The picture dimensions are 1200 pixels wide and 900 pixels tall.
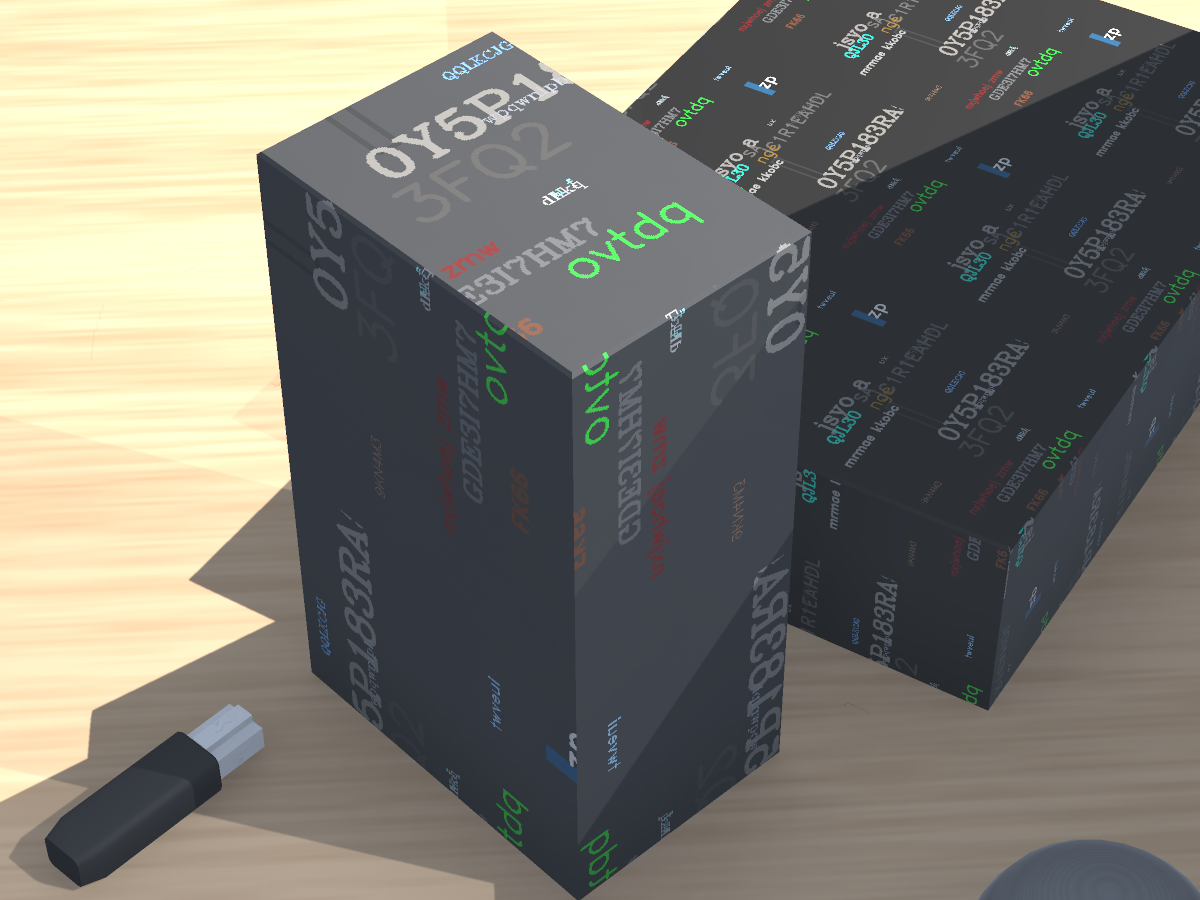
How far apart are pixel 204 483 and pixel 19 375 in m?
0.07

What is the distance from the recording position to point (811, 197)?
73.9 cm

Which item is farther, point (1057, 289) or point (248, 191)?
point (248, 191)

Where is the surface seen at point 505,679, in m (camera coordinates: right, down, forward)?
(-0.021, 0.050, 0.611)

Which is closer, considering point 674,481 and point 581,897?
point 674,481

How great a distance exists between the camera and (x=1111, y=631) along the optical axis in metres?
0.70

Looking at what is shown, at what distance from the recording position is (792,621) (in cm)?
69.9

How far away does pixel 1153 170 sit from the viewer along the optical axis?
2.451 feet

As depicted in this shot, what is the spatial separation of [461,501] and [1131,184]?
0.24 m

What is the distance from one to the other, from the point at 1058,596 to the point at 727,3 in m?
0.28

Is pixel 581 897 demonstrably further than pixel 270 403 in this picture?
No

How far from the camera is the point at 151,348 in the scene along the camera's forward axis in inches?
30.73

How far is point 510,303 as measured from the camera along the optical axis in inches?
21.42

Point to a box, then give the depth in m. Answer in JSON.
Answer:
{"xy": [540, 447], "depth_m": 0.550}

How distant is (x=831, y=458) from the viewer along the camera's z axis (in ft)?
2.18

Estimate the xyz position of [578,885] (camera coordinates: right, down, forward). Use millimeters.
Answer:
(-5, 99, 633)

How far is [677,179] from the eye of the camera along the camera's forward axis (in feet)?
1.88

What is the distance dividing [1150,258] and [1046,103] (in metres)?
0.07
